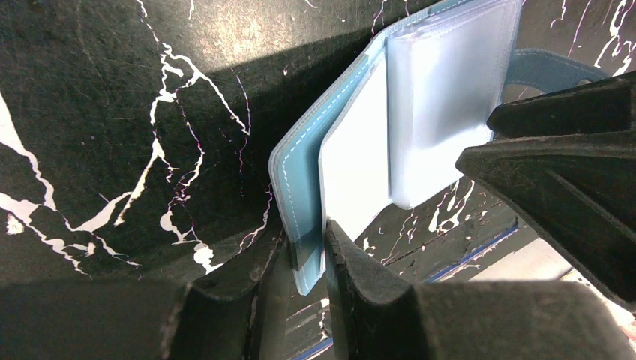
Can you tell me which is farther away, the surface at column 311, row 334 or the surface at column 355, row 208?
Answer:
The surface at column 311, row 334.
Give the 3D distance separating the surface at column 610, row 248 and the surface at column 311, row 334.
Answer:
0.202 metres.
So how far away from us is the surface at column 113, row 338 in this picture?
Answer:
0.030 metres.
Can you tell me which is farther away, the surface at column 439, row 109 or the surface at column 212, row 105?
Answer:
The surface at column 439, row 109.
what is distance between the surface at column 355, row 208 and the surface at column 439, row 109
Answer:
0.061 metres.
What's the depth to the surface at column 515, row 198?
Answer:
0.136 metres.
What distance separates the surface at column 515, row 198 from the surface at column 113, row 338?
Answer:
0.149 metres.
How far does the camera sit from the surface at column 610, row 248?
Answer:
0.117 metres.
